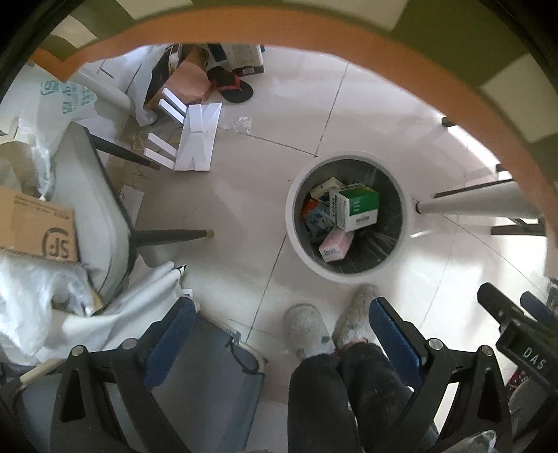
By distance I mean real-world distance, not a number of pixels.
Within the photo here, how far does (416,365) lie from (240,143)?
69.4cm

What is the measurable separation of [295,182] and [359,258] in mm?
207

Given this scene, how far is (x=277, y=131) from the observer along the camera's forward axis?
627 millimetres

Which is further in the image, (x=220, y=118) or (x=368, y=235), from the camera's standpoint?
(x=220, y=118)

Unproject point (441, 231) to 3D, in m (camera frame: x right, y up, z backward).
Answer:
(0.561, 0.008, -0.601)

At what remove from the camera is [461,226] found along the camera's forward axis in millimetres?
592

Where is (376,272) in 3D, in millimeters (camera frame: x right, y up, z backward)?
(176, -71, -370)

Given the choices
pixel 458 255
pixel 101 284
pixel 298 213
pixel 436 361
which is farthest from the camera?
pixel 458 255

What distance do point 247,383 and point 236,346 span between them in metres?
0.15

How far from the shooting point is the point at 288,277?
0.64 m

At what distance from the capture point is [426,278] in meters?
0.61

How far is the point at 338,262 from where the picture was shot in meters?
0.44

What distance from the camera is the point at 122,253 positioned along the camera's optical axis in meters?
0.25

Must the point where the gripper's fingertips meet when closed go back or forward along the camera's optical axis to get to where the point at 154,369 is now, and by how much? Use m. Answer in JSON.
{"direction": "back", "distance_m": 0.071}

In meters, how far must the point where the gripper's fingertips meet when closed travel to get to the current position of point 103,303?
0.31

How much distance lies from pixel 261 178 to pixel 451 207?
55.1cm

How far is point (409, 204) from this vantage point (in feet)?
1.18

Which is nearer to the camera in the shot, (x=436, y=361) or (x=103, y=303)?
(x=436, y=361)

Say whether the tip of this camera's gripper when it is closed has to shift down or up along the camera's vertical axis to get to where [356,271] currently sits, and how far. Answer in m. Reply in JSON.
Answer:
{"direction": "down", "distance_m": 0.037}

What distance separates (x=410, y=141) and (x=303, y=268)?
1.886ft

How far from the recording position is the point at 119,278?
0.848ft

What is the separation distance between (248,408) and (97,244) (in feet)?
1.60

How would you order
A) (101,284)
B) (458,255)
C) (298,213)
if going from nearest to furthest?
(101,284) → (298,213) → (458,255)

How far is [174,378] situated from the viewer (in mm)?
364

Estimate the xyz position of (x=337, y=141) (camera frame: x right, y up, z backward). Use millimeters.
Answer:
(175, 291, -617)

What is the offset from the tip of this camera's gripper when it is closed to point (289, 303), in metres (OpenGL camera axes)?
(0.026, -0.179, -0.509)

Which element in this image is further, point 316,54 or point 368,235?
point 316,54
